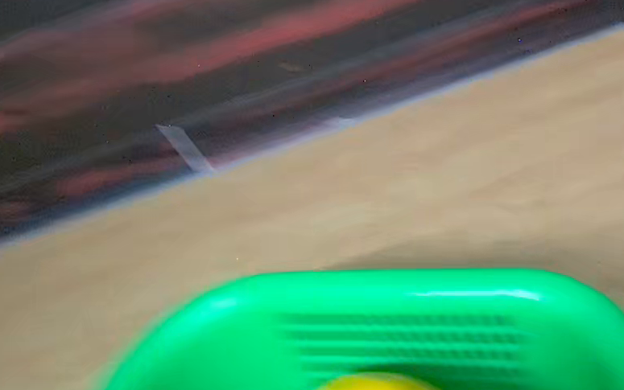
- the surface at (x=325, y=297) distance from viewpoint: 29.0 cm
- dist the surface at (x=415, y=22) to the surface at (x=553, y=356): 38.5 cm
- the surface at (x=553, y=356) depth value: 22.9 cm
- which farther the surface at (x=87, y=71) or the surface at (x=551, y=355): the surface at (x=87, y=71)
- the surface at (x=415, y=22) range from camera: 53.8 cm
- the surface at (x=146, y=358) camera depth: 31.5 cm
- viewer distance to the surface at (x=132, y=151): 63.9 cm
